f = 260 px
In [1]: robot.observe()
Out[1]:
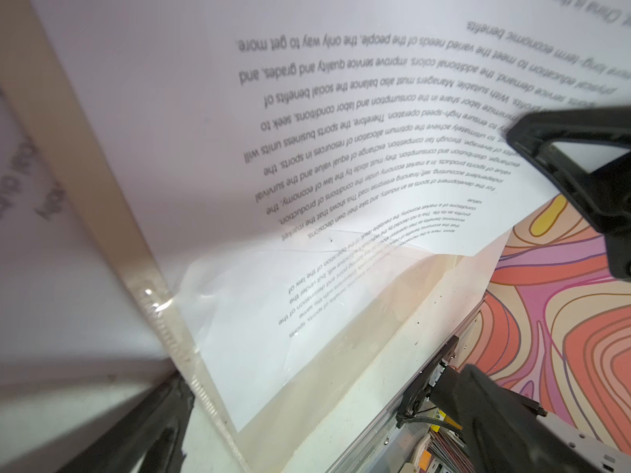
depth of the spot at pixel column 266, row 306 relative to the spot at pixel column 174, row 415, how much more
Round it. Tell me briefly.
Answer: By about 3 centimeters.
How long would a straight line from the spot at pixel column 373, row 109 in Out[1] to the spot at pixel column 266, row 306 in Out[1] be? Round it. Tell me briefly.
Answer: approx 9 centimeters
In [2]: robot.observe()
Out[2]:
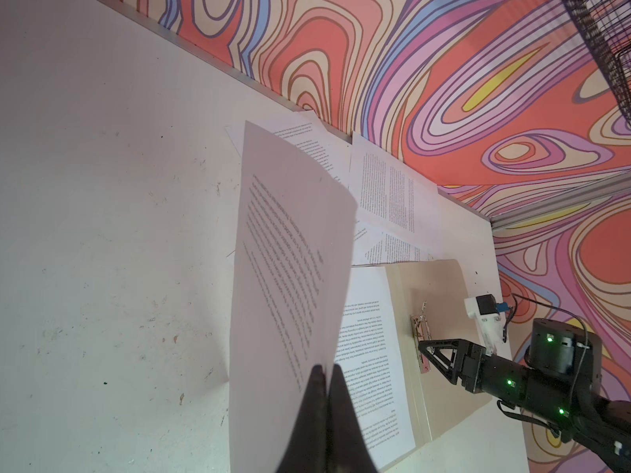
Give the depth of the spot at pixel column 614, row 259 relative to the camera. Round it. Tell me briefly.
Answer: 62 centimeters or so.
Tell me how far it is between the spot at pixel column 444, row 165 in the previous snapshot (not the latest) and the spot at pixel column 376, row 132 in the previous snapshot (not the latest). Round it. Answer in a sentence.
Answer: I get 6 centimeters.
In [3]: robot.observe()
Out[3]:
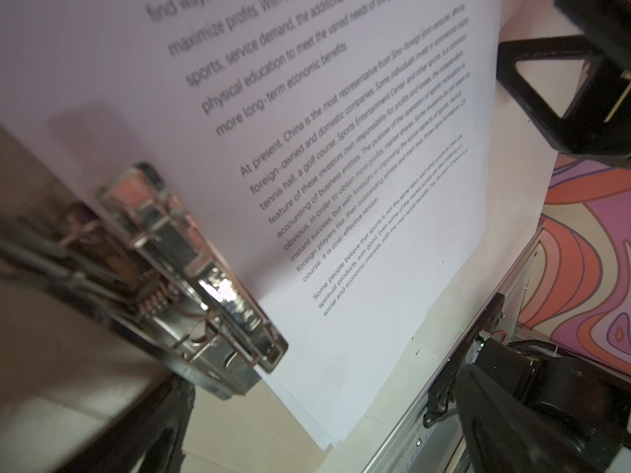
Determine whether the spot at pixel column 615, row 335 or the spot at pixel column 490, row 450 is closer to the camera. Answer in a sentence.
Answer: I'd say the spot at pixel column 490, row 450.
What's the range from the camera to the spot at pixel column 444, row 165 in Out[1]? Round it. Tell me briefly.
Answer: Around 16 centimeters.
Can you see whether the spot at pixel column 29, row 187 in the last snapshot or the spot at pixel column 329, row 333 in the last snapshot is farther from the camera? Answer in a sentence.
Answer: I think the spot at pixel column 329, row 333 in the last snapshot.
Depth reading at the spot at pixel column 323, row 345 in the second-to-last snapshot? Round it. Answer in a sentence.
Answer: That's 9 centimeters.
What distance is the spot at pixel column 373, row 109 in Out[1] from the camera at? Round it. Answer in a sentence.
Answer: The camera is 11 centimeters from the spot at pixel column 373, row 109 in Out[1].
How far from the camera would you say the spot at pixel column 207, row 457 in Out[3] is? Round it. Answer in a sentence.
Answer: It's roughly 11 centimeters from the lens.
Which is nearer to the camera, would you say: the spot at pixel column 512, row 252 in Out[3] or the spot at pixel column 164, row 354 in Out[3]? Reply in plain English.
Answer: The spot at pixel column 164, row 354 in Out[3], by the look of it.
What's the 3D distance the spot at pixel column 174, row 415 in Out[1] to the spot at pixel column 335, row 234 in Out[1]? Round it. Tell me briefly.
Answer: Around 9 centimeters, point to point.
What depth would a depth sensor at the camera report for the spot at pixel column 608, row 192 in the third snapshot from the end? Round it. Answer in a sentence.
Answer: I'd estimate 13 centimeters.
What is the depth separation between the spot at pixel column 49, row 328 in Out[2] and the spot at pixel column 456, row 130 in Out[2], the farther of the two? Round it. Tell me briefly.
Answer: About 31 centimeters.
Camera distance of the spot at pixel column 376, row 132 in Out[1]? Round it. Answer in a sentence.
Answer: I'd say 12 centimeters.
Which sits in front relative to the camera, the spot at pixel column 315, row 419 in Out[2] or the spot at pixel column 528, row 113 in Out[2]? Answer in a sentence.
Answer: I'd say the spot at pixel column 315, row 419 in Out[2].
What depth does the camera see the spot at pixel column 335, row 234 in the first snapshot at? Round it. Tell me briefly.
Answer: Maybe 13 centimeters.
